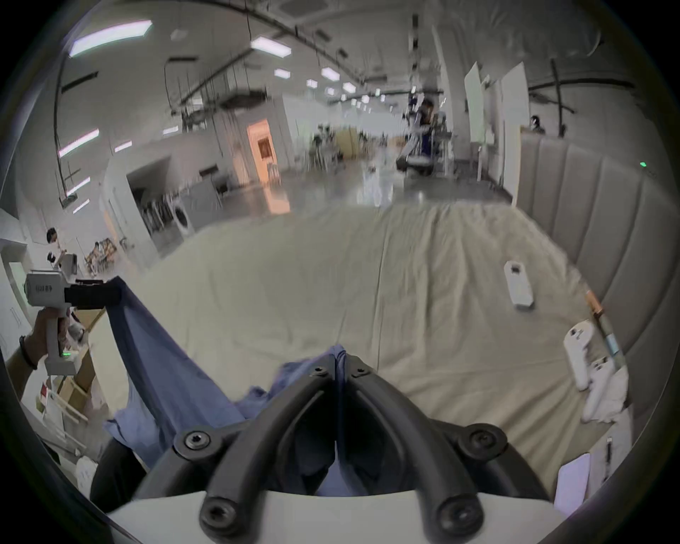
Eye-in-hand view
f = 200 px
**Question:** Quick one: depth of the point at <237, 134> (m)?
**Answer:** Approximately 5.83 m.

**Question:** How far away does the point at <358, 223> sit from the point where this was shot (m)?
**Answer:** Approximately 0.73 m.

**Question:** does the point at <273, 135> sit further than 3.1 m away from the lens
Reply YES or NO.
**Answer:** YES.

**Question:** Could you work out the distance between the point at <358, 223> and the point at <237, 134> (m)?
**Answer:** Approximately 8.20 m.

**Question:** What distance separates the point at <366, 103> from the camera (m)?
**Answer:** Approximately 5.05 m.

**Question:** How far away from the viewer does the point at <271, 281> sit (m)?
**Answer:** Approximately 0.53 m.

